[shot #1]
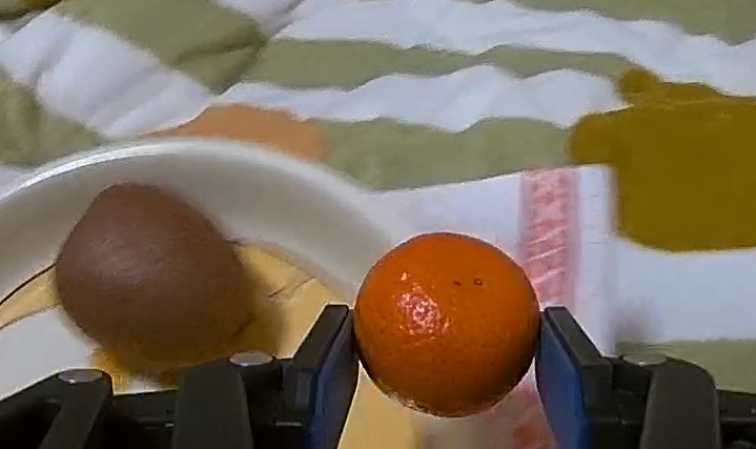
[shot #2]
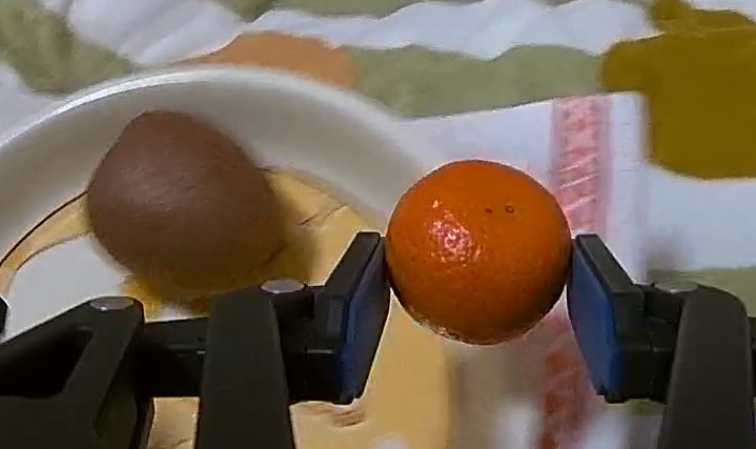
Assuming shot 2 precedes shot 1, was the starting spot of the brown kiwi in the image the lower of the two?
no
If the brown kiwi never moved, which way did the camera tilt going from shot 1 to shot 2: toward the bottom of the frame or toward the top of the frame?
toward the bottom of the frame
